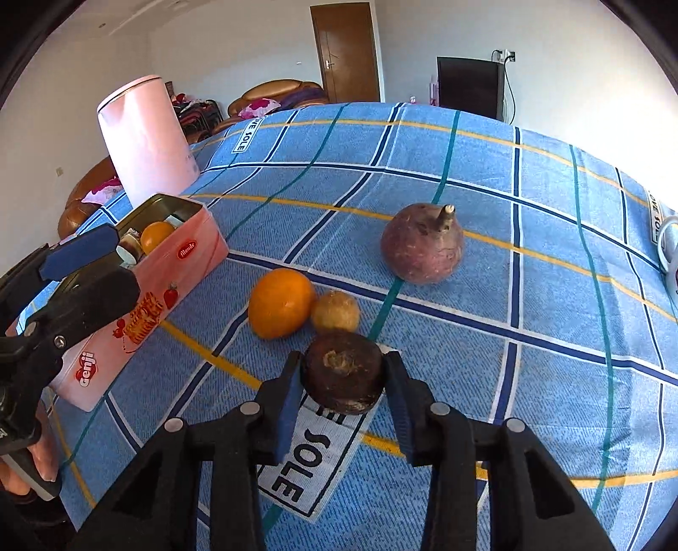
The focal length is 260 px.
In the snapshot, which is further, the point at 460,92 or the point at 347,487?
the point at 460,92

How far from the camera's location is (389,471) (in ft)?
0.304

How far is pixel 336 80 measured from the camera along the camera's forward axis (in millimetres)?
3098

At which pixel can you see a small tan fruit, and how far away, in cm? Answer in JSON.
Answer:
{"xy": [335, 311], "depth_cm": 12.8}

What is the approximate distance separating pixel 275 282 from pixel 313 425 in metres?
0.075

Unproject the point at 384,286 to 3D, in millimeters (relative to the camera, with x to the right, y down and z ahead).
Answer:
(26, -4, 160)

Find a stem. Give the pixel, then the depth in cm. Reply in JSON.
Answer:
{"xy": [444, 220], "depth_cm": 11.7}

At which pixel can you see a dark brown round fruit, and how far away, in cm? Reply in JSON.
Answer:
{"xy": [344, 373], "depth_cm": 10.5}

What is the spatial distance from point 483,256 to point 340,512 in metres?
0.179

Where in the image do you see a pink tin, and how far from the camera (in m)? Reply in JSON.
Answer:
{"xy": [178, 263], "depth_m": 0.163}

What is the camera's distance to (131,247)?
0.661 feet

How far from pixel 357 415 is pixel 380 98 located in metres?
4.662

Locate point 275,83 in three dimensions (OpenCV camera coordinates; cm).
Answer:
(-93.7, -292.8, 270.0)

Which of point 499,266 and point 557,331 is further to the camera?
point 499,266

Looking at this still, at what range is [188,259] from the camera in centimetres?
17.0

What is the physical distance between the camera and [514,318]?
0.131 meters

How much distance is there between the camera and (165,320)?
0.540ft

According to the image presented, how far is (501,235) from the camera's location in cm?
17.8

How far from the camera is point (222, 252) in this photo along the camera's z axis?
7.74 inches

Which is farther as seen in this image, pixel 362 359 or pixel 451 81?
pixel 451 81

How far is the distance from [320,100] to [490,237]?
3424mm
